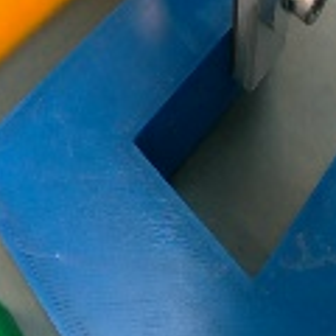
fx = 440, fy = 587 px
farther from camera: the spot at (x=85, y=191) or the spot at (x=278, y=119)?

The spot at (x=278, y=119).

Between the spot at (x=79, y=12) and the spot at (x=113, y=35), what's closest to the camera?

The spot at (x=113, y=35).

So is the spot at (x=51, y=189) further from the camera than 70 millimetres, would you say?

Yep.

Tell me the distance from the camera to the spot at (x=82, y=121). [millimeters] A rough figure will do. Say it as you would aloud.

One hundred seventeen millimetres.

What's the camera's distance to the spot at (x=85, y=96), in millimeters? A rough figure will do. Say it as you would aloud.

One hundred twenty millimetres.

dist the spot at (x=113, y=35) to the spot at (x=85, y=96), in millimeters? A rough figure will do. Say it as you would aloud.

Eighteen millimetres.

